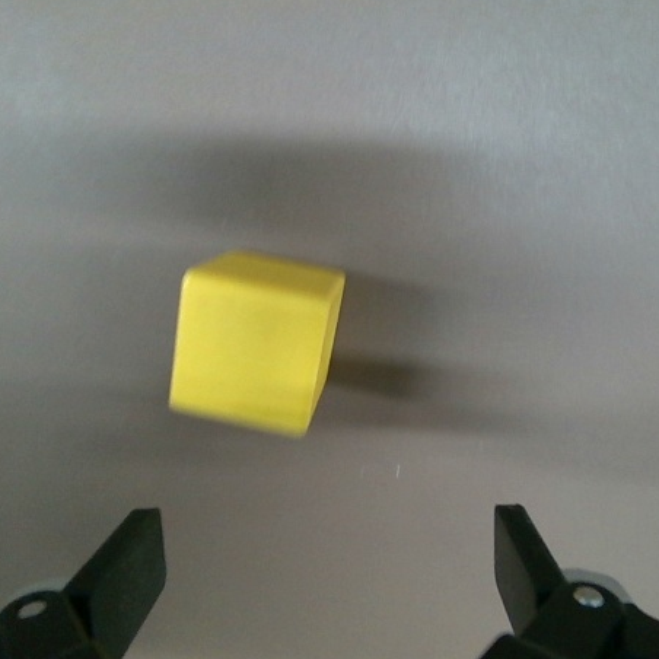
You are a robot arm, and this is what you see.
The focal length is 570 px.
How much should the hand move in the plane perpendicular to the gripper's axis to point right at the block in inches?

left 1.0 in / up 2.2 in

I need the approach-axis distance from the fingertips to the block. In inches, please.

1.4 in

